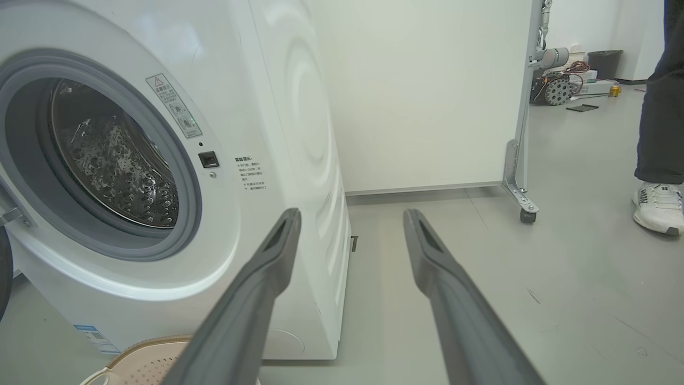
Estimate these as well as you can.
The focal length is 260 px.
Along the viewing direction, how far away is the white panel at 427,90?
In this image, the depth of the white panel at 427,90 is roughly 79.4 centimetres.
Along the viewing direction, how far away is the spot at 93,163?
In this image, the depth of the spot at 93,163 is roughly 48.9 centimetres.
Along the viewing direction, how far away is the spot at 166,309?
In this image, the depth of the spot at 166,309 is roughly 46.5 centimetres.
